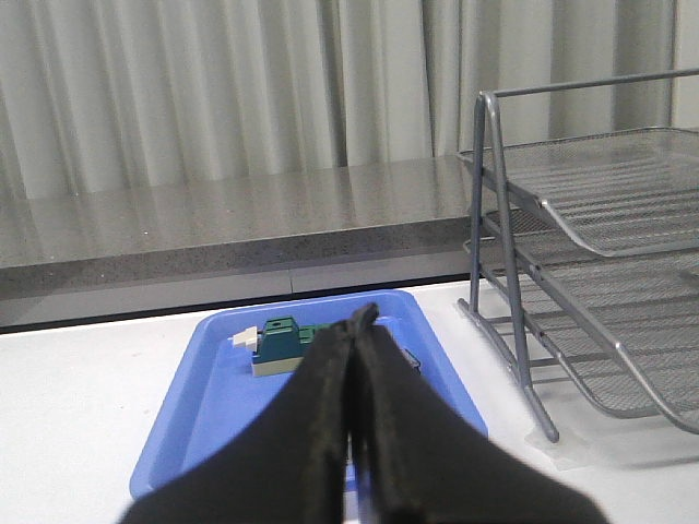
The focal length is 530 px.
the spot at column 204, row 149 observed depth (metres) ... 1.28
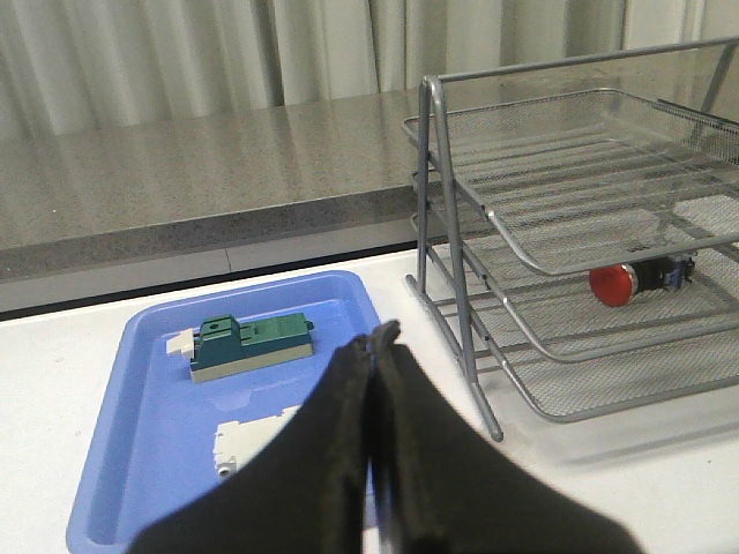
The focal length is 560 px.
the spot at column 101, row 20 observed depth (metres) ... 1.10
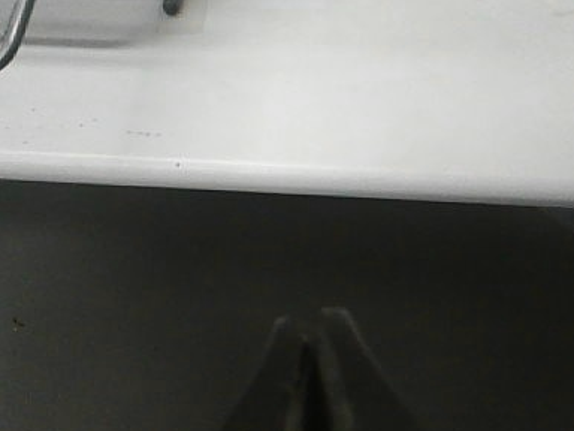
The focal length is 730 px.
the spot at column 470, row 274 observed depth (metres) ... 1.16
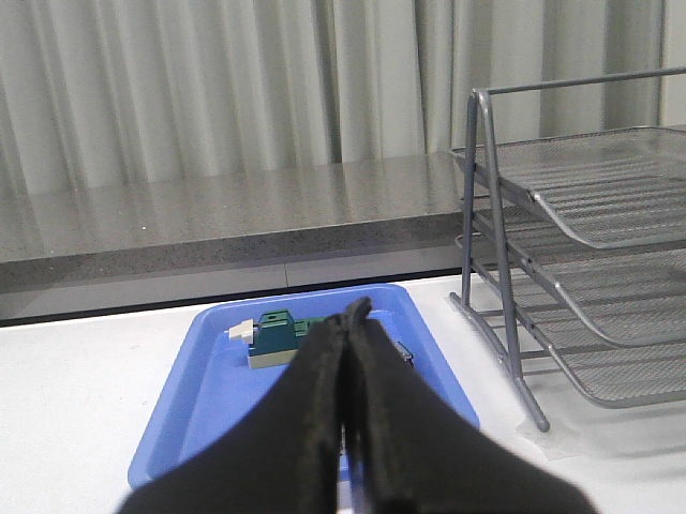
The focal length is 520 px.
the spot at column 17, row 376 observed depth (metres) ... 0.61
